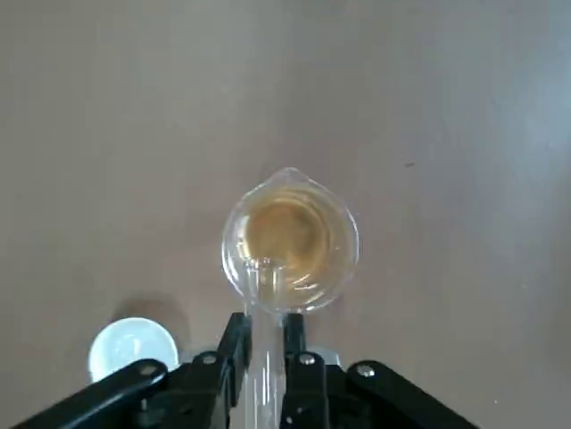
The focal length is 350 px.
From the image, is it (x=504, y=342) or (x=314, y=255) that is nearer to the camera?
(x=314, y=255)

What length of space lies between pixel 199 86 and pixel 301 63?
88mm

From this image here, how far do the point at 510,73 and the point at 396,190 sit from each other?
148 mm

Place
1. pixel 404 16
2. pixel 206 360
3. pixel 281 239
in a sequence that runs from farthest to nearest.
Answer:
pixel 404 16 → pixel 281 239 → pixel 206 360

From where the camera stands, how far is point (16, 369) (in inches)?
11.05

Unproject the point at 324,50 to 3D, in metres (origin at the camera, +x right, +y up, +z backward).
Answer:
(0.032, 0.144, -0.295)

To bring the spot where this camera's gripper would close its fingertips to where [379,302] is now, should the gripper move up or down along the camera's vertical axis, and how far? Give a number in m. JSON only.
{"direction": "down", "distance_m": 0.021}

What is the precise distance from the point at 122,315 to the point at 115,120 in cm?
16.1

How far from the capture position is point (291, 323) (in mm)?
137

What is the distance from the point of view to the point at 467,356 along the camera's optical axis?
30.4 cm

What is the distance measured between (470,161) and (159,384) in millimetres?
301

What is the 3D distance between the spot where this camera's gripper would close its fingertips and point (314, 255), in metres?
0.132

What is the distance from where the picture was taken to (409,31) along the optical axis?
0.299 metres

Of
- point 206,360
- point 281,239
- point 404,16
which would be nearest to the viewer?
point 206,360

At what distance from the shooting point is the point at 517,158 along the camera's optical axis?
306 millimetres

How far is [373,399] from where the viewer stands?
0.093 metres

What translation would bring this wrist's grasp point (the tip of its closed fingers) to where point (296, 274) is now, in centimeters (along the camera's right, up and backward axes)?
(1.6, 0.6, -12.7)

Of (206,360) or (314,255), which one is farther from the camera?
(314,255)

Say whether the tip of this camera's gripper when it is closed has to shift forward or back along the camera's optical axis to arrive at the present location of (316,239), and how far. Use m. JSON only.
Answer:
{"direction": "forward", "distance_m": 0.125}

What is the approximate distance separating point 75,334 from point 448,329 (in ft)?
1.040

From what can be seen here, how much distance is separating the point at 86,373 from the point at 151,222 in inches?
5.33

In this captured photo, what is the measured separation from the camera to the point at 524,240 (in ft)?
1.006

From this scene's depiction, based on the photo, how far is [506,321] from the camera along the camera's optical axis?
0.306 m

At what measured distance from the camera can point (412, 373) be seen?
301mm

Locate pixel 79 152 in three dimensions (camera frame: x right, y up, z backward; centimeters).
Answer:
(-17.0, 5.5, -28.3)

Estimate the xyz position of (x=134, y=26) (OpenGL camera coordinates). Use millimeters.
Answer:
(-127, 160, -285)
